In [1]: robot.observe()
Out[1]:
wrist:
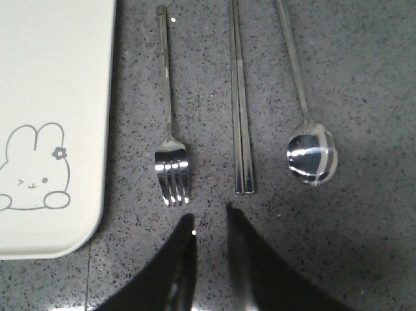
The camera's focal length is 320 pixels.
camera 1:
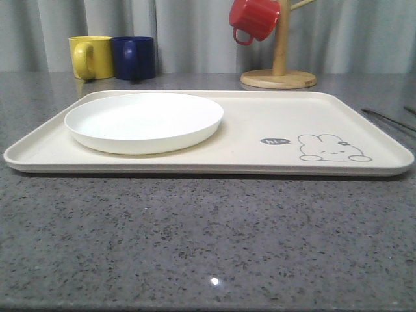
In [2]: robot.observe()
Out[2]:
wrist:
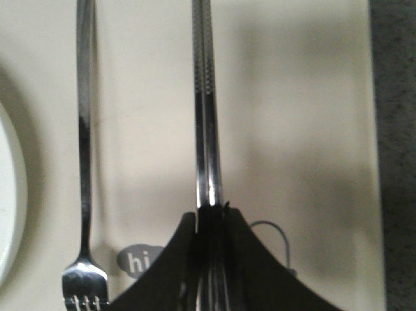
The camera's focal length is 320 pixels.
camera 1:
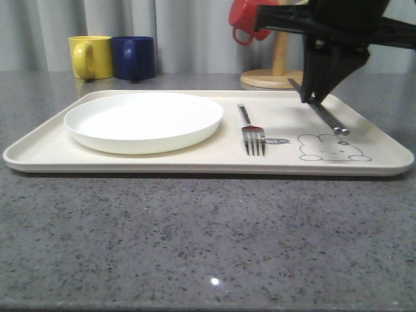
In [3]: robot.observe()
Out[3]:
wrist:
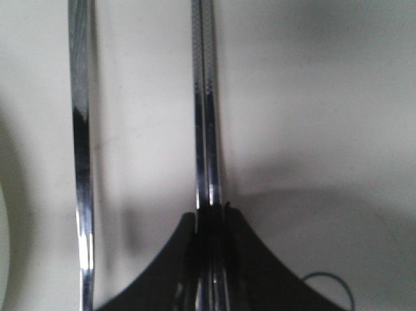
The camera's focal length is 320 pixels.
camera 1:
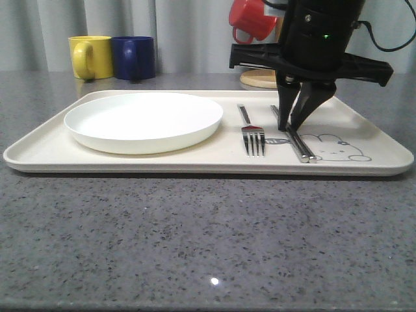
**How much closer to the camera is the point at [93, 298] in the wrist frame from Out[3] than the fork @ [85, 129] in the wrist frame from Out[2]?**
1.6 inches

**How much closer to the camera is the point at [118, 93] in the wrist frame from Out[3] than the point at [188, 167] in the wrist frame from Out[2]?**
1.5 inches

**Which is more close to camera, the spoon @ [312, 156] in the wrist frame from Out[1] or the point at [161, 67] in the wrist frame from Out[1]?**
the spoon @ [312, 156] in the wrist frame from Out[1]

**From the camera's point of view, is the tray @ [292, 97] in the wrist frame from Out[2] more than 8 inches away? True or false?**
false

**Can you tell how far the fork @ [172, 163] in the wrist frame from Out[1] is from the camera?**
9.3 inches

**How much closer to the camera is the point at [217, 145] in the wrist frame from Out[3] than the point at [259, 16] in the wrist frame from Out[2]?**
1.6 inches

